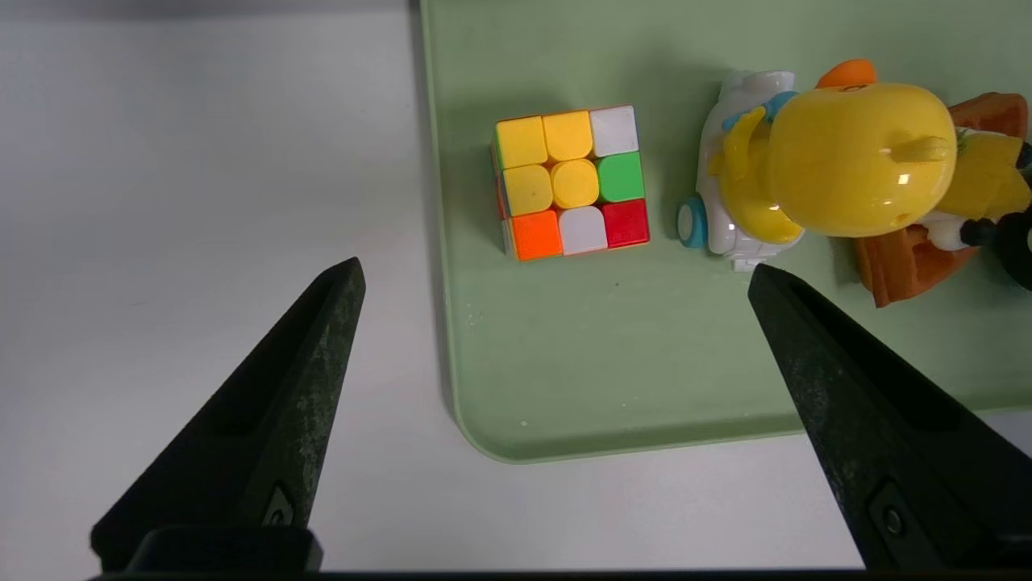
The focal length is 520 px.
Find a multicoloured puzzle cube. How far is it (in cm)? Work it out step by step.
Position in the image: (568, 160)
Endpoints: (560, 113), (578, 253)
Apparent size = √((578 - 560)² + (253 - 113)²) = 141 px
Actual size ≈ 5.5 cm
Distance = focal length × actual size / apparent size = 520 × 5.5 / 141 = 20.3 cm
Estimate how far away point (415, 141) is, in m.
0.26
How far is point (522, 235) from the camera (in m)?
0.21
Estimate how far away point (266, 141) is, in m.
0.25
